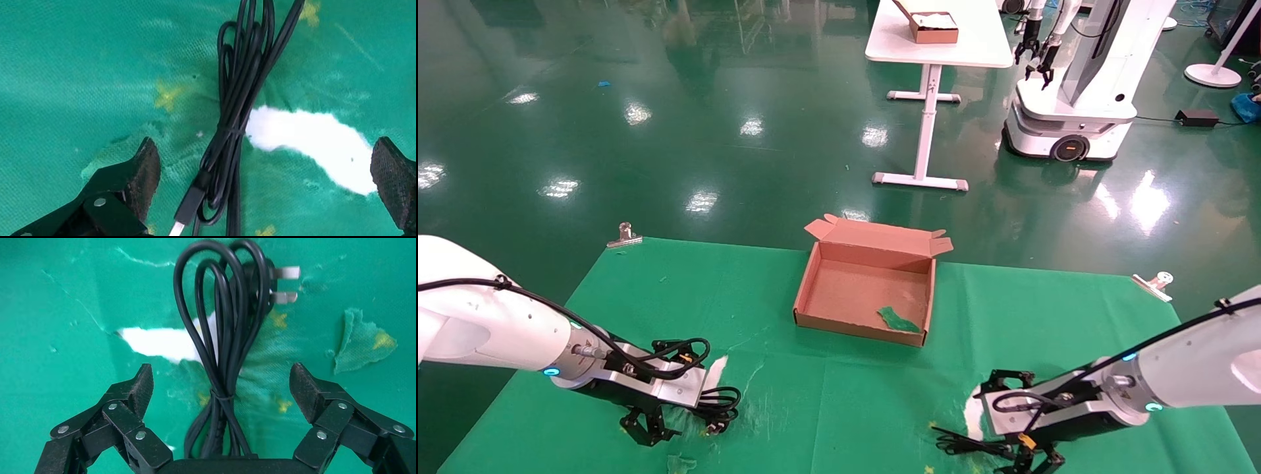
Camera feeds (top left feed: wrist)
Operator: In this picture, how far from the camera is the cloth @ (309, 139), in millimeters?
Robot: 154 mm
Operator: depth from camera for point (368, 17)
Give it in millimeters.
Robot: 153 mm
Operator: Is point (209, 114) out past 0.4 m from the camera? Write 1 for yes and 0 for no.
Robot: 0
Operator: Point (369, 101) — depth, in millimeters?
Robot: 155 mm
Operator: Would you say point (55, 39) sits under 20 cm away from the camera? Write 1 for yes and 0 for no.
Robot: 1
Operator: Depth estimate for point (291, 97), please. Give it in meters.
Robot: 0.152 m
